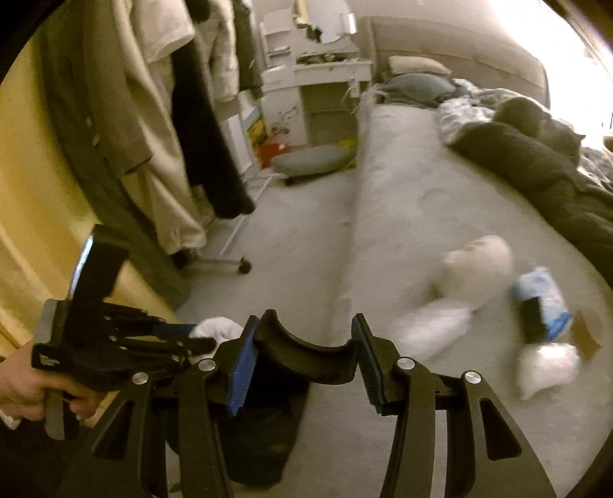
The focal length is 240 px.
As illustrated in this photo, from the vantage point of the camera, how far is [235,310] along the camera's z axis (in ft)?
2.432

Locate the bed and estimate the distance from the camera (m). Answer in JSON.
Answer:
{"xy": [402, 199], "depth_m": 0.299}

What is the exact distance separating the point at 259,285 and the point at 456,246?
67.8 cm

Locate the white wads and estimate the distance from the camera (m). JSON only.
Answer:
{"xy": [478, 264], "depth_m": 0.129}

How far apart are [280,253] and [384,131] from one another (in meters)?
0.571

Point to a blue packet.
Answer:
(541, 299)

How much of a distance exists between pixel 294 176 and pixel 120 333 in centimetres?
132.1

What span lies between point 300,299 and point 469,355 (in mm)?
619

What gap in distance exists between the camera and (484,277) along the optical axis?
12.5cm

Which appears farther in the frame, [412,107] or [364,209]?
[412,107]

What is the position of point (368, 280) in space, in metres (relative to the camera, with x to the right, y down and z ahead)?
(0.061, 0.022, 0.223)

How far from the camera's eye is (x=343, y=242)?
88.8cm

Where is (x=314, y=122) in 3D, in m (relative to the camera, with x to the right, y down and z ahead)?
(0.059, -1.013, 1.549)

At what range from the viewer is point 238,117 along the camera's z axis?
1.045 m

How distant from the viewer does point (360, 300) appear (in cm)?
21.0

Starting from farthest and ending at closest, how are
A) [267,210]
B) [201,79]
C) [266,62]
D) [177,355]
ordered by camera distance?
[266,62]
[267,210]
[201,79]
[177,355]

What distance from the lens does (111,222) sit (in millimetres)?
468

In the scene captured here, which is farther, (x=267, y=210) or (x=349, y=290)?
(x=267, y=210)

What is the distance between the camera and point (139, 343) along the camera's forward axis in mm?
139

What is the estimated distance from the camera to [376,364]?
79 millimetres
